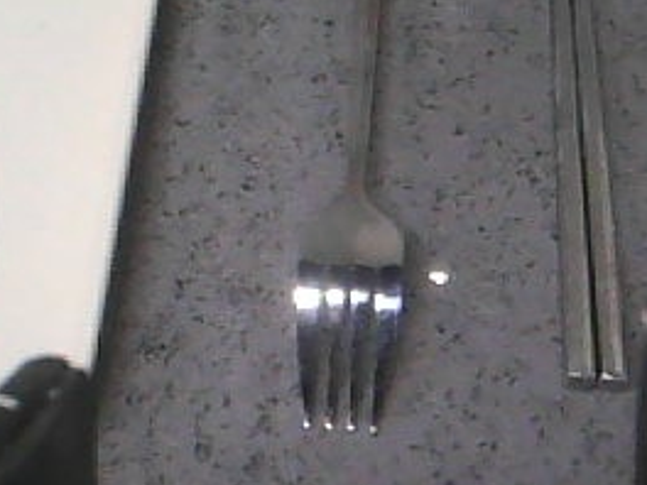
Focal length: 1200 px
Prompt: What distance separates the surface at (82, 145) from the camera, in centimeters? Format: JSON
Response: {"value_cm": 29.9}

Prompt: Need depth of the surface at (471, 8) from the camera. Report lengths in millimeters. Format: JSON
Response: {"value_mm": 323}

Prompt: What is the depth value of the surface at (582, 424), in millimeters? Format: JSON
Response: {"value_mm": 267}

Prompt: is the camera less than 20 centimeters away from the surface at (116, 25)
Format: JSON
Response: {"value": false}

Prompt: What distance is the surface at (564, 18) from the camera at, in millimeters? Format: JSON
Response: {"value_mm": 321}

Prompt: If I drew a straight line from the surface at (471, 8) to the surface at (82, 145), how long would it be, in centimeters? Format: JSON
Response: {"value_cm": 11.0}

